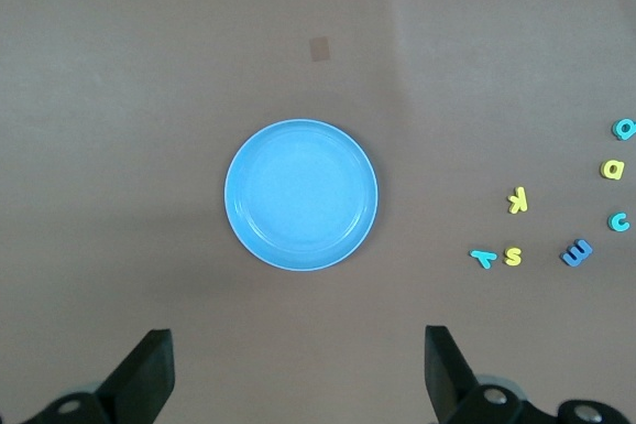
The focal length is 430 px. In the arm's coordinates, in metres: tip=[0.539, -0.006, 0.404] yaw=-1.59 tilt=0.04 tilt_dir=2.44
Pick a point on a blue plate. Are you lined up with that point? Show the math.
Blue plate: pixel (302, 195)
Spot straight below the gripper: (327, 185)
Gap right in the image ≈ -0.035 m
Gap up in the image ≈ -0.013 m
Image right, in the arm's axes = (cos(yaw), sin(yaw)) = (cos(-1.59), sin(-1.59)) = (-0.019, -1.000)
Image up, in the arm's axes = (-sin(yaw), cos(yaw)) = (1.000, -0.019)
Move = gap right × image right + gap up × image up = -0.035 × (-0.019, -1.000) + (-0.013) × (1.000, -0.019) = (-0.012, 0.035) m
New position = tip + move = (0.539, -0.006) + (-0.012, 0.035) = (0.527, 0.029) m
Length of the move = √((-0.012)² + 0.035²) = 0.037 m
Lined up (within 0.02 m)? 0.037 ≥ 0.02, so no
